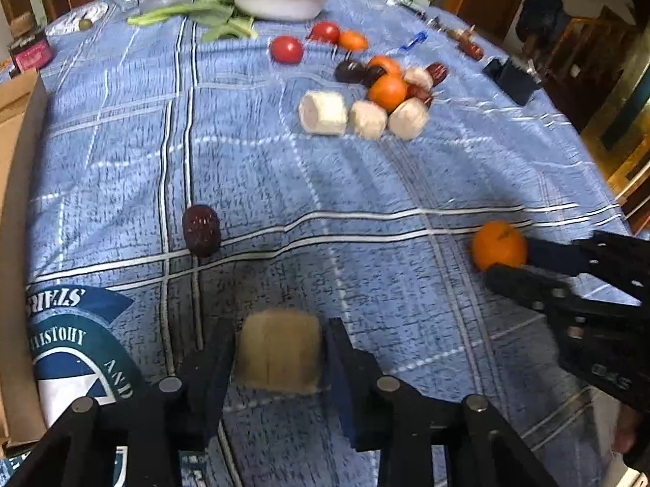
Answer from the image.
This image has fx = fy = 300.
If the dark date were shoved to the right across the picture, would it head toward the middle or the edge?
The middle

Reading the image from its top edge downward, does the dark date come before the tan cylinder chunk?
Yes

